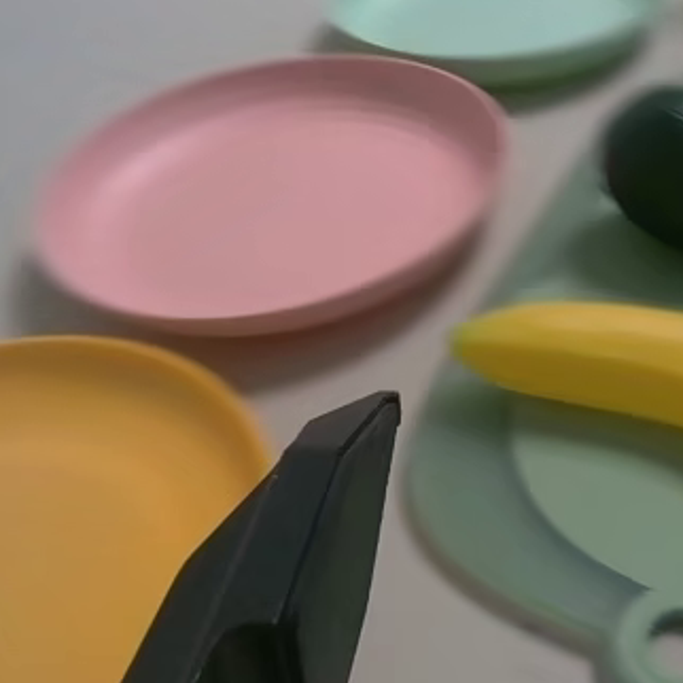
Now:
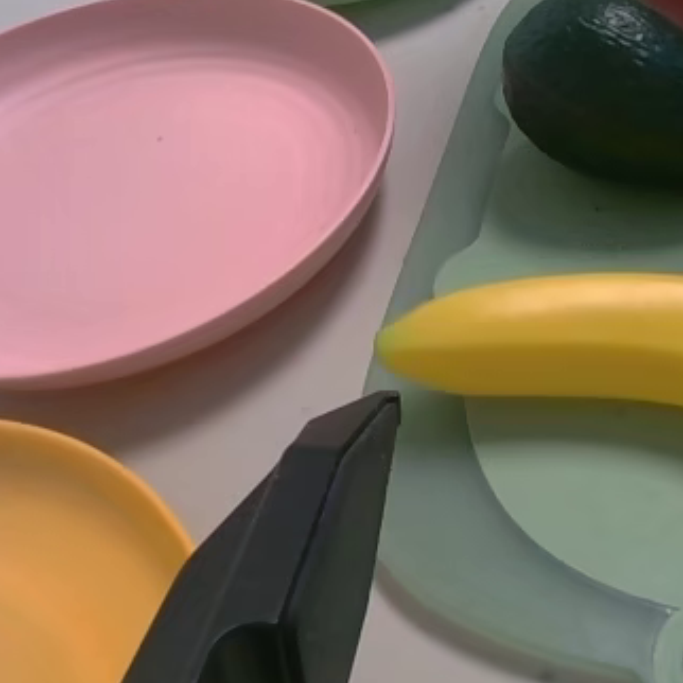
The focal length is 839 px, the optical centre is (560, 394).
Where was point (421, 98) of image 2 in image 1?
[535, 164]
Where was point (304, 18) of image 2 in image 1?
[451, 89]
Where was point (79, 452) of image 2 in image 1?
[203, 380]
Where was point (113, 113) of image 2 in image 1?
[286, 142]
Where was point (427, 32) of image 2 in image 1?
[552, 114]
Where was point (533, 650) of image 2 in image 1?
[525, 600]
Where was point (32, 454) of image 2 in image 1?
[167, 378]
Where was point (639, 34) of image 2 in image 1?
out of view
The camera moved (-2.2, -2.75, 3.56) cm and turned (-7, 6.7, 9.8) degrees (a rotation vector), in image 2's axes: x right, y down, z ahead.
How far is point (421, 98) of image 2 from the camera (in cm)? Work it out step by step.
Match in image 1: (535, 164)
Lens distortion: small
Without the rotation = (535, 164) rotated by (7, -6.7, -9.8) degrees = (383, 63)
Shift in x = 383 - 421 = -38 px
Pixels from centre = 383 - 560 = -177 px
Depth = (focal length × move right - pixels from centre × move ahead) / shift = (839 × (-2.2) - (-177) × 3.56) / (-38) = (-1845.8 - (-630.12)) / (-38) = -1215.68 / (-38) = 32.0 cm
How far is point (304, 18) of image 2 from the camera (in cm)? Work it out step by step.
Match in image 1: (451, 89)
Lens distortion: small
Without the rotation = (451, 89) rotated by (7, -6.7, -9.8) degrees = (277, -9)
Shift in x = 277 - 304 = -27 px
Pixels from centre = 277 - 560 = -283 px
Depth = (focal length × move right - pixels from centre × move ahead) / shift = (839 × (-2.2) - (-283) × 3.56) / (-27) = (-1845.8 - (-1007.48)) / (-27) = -838.32 / (-27) = 31.0 cm
